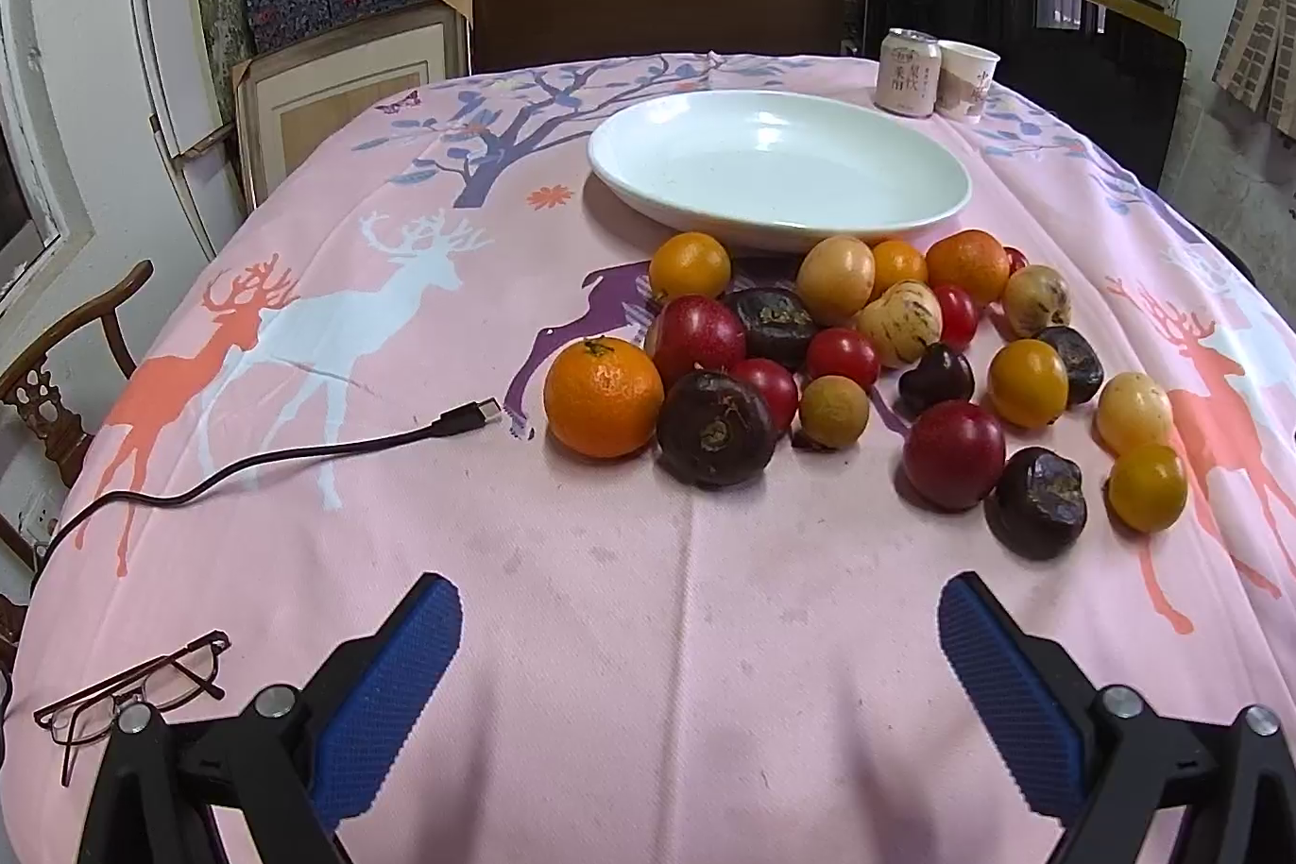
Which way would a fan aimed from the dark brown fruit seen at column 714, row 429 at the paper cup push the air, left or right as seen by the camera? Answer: right
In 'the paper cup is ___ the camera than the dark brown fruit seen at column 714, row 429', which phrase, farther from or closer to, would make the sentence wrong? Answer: closer to
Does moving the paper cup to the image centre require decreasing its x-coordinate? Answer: yes
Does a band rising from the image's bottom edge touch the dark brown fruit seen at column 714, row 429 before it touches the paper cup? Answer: yes
